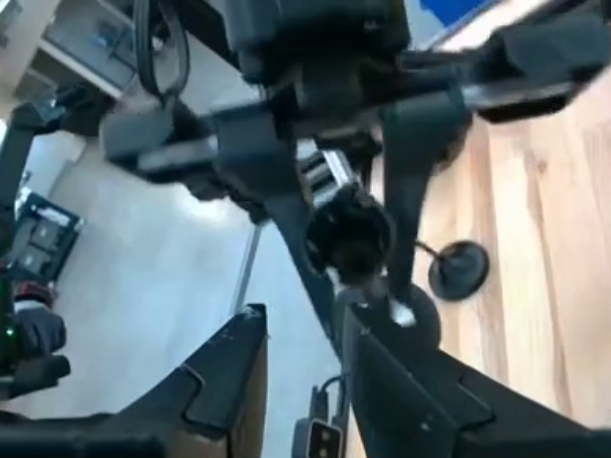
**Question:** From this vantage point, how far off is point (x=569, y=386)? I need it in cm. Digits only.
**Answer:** 42.0

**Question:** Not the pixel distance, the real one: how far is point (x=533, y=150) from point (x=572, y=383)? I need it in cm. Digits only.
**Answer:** 26.1

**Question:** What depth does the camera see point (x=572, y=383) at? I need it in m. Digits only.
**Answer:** 0.419

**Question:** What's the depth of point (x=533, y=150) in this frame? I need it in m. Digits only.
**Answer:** 0.574

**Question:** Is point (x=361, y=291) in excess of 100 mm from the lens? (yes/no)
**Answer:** yes

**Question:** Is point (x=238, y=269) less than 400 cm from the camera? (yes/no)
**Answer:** yes

